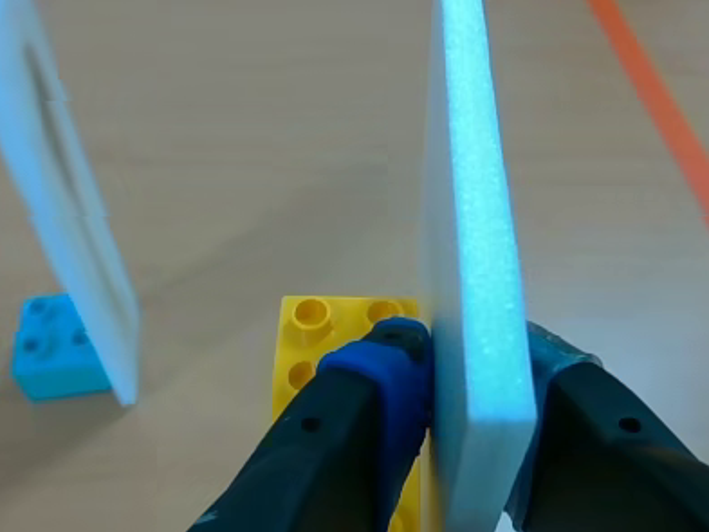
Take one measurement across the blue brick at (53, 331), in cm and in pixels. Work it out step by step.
Physical span ≈ 3.8 cm
Endpoints: (47, 294), (64, 397)
Span in pixels = √((64 - 47)² + (397 - 294)²) = 104 px
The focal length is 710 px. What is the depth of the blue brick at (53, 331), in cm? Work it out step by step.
Depth = focal length × physical span / span in pixels = 710 × 3.8 / 104 = 25.9 cm
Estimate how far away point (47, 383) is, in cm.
24.2
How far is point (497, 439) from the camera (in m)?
0.077
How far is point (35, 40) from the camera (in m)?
0.172
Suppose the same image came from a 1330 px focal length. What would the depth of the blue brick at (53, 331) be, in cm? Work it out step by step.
Depth = focal length × physical span / span in pixels = 1330 × 3.8 / 104 = 48.6 cm
